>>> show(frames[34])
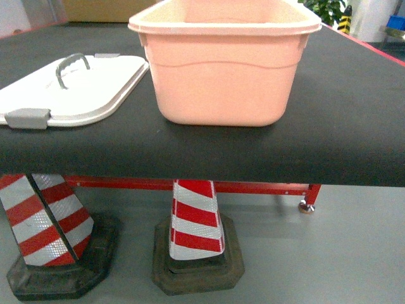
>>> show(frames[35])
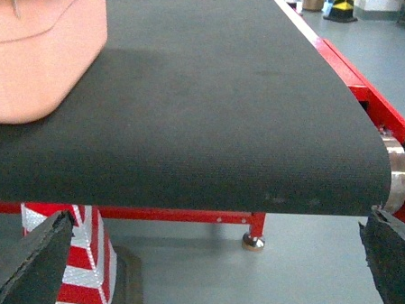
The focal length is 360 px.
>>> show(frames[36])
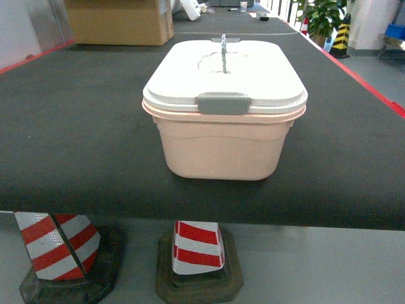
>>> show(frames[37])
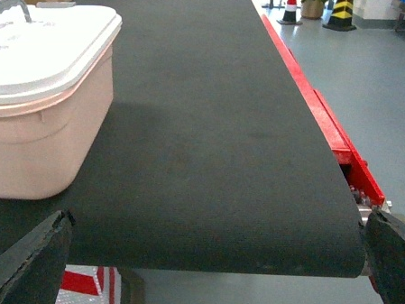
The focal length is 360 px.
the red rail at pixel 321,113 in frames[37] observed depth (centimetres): 64.4
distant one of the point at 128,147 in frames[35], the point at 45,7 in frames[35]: point at 128,147 in frames[35]
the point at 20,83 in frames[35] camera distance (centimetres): 33.5
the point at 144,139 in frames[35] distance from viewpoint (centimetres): 37.8
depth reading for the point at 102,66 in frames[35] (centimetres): 53.0
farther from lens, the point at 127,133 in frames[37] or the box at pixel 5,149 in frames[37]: point at 127,133 in frames[37]
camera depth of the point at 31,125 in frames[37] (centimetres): 34.4
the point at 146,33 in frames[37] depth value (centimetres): 104.4
